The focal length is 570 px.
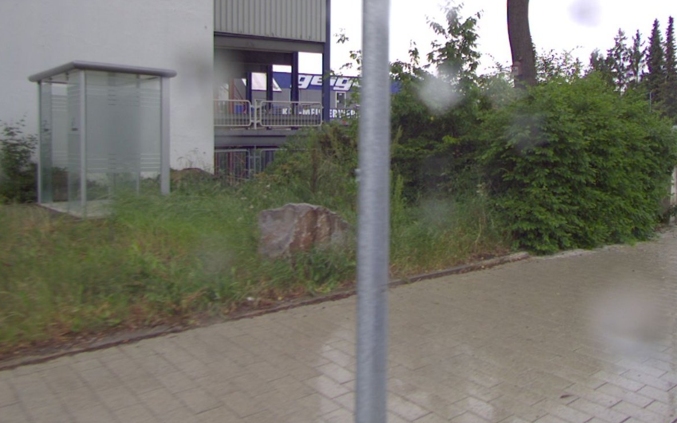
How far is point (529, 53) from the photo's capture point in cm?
1249

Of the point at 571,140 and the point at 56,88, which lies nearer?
the point at 571,140

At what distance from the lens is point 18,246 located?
5.77 meters

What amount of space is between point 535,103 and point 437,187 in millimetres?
2424

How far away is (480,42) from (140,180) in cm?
652

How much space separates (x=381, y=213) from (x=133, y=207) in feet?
11.7

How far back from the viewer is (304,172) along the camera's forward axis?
9510 mm

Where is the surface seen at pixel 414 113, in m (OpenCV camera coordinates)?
(1.35, -1.67, 9.88)

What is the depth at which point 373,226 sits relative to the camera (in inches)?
260

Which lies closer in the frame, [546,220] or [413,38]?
[546,220]

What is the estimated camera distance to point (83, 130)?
330 inches

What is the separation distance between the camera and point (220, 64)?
22345mm

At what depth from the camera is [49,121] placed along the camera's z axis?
1051 centimetres

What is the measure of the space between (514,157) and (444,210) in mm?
1430

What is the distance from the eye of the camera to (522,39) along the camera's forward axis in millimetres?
12407

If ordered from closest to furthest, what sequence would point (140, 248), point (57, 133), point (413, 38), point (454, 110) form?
point (140, 248) < point (454, 110) < point (413, 38) < point (57, 133)

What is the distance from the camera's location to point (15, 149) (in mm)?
10697

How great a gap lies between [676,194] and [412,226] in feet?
22.6

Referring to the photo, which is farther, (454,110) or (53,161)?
(53,161)

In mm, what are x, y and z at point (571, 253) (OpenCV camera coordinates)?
(3241, 562, 7966)

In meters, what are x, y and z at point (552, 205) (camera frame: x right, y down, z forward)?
(3.04, -0.09, 8.05)

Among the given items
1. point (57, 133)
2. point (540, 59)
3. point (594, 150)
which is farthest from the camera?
point (540, 59)

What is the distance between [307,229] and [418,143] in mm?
4245
